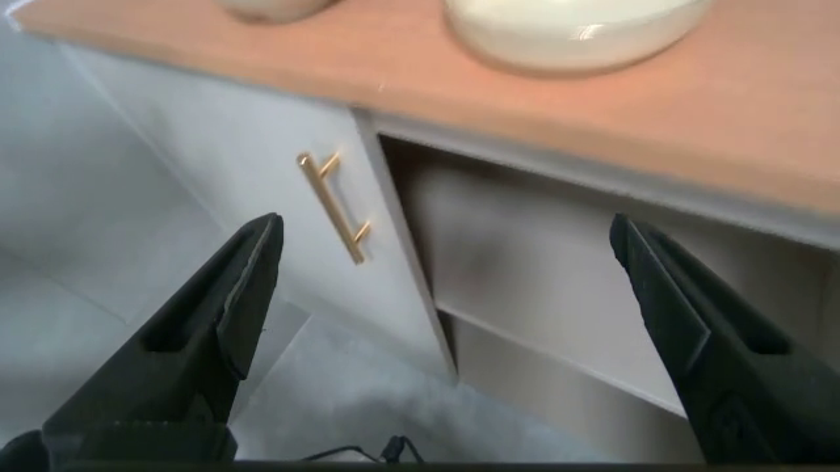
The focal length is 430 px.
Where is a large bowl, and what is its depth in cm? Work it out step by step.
Position in the image: (538, 34)
Edges: (457, 36), (683, 36)
Size in the image = 683 − 457 = 226 px
Physical size ≈ 11.4 cm
Depth = focal length × physical size ÷ size in the image = 430 × 11.4 ÷ 226 = 21.7 cm
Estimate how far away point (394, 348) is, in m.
0.810
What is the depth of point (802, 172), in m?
0.159
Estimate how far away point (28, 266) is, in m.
0.537
